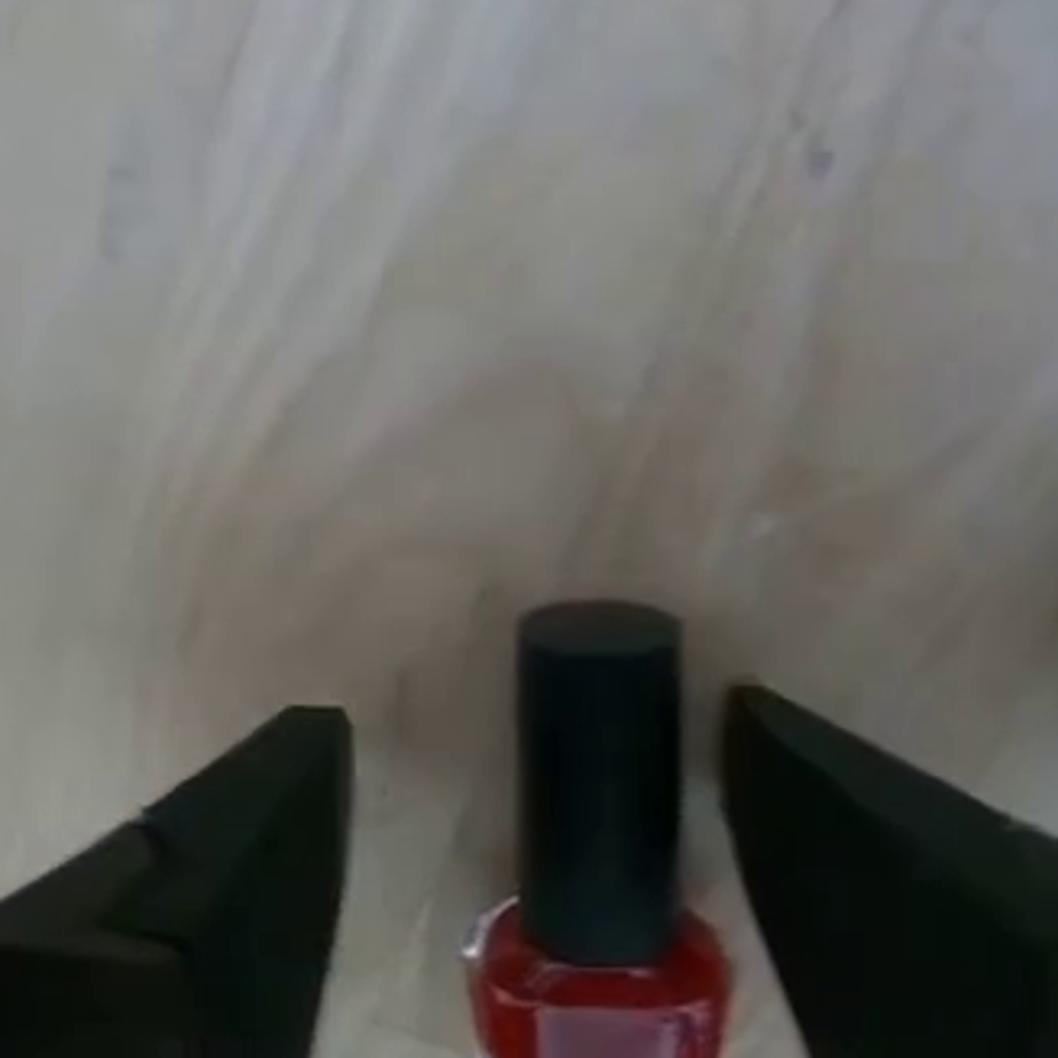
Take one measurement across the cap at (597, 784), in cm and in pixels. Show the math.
Physical size: about 1.3 cm
Edge pixels: (522, 784), (677, 784)
Size in the image = 677 - 522 = 155 px
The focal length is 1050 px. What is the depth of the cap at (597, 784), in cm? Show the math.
Distance = focal length * physical size / size in the image = 1050 * 1.3 / 155 = 8.8 cm
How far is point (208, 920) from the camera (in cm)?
6.1
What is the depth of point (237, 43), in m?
0.089
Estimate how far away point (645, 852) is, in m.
0.088
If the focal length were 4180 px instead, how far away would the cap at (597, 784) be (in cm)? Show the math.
Distance = focal length * physical size / size in the image = 4180 * 1.3 / 155 = 35.1 cm
